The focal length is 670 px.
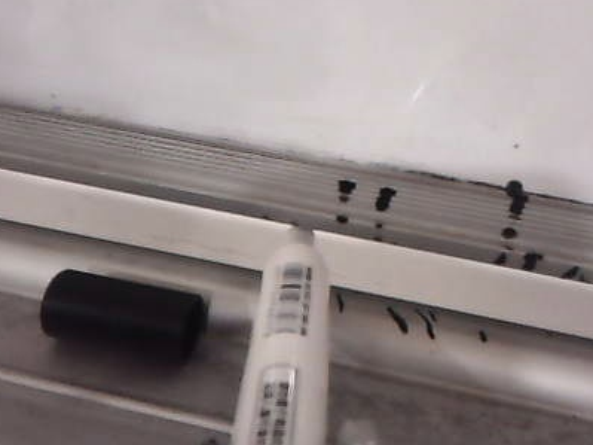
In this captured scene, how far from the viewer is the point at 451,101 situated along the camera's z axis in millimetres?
139

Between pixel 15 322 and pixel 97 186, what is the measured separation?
1.42 inches

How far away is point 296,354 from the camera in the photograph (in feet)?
0.350

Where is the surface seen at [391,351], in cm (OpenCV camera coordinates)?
(2.1, 2.9, 15.1)

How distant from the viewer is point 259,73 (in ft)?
0.481

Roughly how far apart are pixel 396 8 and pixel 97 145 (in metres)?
0.078

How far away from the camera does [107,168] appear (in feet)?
0.541

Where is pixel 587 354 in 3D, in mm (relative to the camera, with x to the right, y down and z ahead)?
(65, 30, 149)

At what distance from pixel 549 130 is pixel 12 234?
5.17 inches

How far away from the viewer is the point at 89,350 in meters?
0.150

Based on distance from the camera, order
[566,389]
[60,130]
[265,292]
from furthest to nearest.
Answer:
[60,130], [566,389], [265,292]

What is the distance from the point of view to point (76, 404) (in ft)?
0.449

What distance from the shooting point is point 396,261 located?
0.508 ft

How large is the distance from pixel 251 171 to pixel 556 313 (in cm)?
7.6

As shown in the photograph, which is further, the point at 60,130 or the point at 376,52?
the point at 60,130

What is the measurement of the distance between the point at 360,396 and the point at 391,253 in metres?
0.033

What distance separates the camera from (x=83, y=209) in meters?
0.170

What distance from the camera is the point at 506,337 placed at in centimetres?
15.2

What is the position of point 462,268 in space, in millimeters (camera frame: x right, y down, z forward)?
(38, 10, 152)

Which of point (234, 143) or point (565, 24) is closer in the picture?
point (565, 24)

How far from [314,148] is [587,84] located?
0.193 ft

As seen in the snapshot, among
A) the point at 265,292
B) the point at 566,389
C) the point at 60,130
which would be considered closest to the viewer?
the point at 265,292

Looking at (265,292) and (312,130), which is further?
(312,130)
